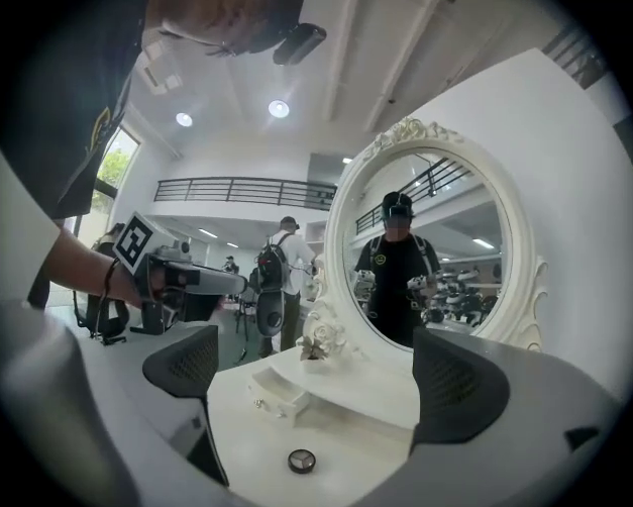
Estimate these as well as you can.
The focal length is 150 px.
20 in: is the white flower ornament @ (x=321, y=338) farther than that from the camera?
no
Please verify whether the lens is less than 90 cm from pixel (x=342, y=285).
yes
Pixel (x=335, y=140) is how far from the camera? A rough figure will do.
roughly 460 cm
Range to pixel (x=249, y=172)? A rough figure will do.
roughly 446 cm
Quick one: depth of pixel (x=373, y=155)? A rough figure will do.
roughly 42 cm
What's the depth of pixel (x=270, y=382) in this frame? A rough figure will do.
roughly 34 cm
